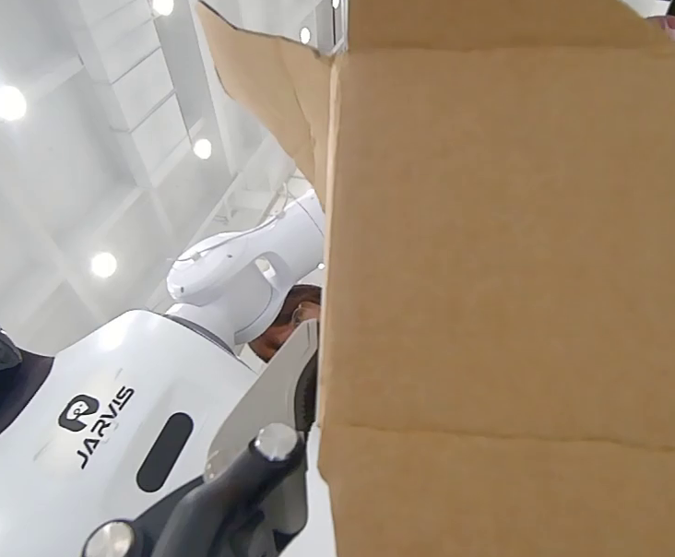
Identify whichever of the spot at pixel 115,5 and the spot at pixel 227,184 lies farther from the camera. The spot at pixel 227,184.
what depth is the spot at pixel 126,203 at
Report lengths in m. Approx. 4.67 metres.
Is the spot at pixel 92,124 located more distant from the camera compared to the spot at pixel 211,173? Yes or no? No.
Please give distance of the spot at pixel 227,184 from the spot at pixel 126,203. Report lengths in m. Approx. 1.64 metres.
Can you see whether the spot at pixel 199,448 or the spot at pixel 115,208 is farther from the camera? The spot at pixel 115,208.
